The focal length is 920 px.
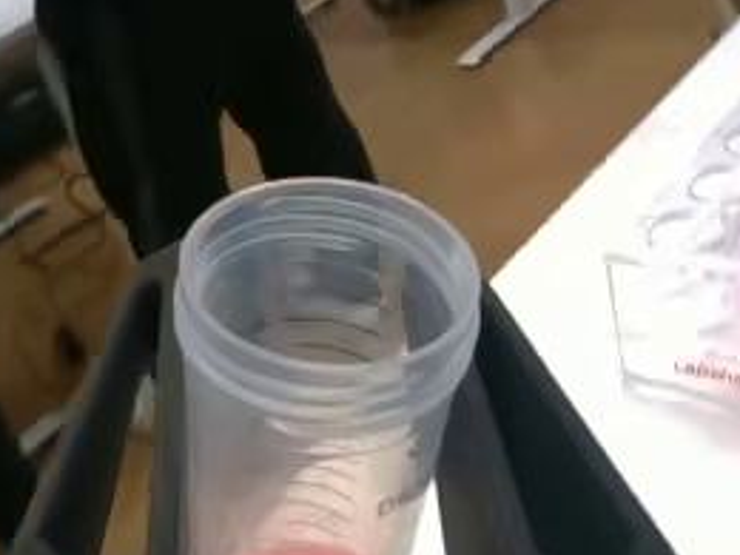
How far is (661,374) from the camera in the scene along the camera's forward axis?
0.396 m

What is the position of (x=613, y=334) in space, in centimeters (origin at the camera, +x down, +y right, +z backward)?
(2.7, 11.0, -44.7)

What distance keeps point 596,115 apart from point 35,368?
1.377m

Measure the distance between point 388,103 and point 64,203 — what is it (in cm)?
98.2

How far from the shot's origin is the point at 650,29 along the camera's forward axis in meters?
2.491

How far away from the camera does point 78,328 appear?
198.0 cm

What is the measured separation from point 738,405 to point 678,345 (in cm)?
3.4

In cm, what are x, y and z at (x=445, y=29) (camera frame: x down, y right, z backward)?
(-74.9, 21.5, -289.5)

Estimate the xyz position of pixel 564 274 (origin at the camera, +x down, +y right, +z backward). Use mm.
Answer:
(-1, 97, -492)

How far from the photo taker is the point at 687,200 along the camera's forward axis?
1.335 feet

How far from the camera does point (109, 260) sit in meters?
2.241

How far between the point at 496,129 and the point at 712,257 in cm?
193.1

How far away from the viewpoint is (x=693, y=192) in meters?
0.412

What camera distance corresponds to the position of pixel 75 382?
1.821 m

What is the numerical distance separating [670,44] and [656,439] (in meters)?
2.190

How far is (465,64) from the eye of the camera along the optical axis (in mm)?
2606

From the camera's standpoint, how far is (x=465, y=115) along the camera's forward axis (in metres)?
2.363

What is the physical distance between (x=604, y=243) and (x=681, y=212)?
0.103 m
